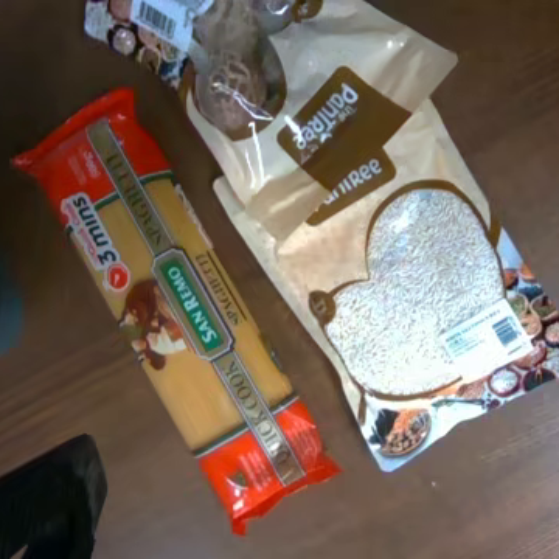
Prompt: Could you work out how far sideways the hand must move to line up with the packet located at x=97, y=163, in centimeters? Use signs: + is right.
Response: -17.6

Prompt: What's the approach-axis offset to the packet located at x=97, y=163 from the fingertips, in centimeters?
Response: 27.1

